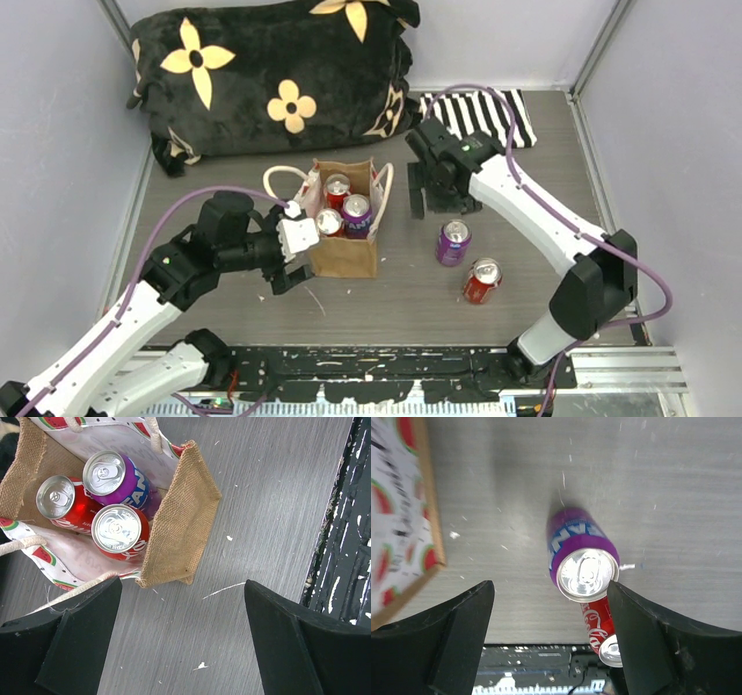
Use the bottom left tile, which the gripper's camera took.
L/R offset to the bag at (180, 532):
left 0.4 cm
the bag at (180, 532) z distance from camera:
24.7 cm
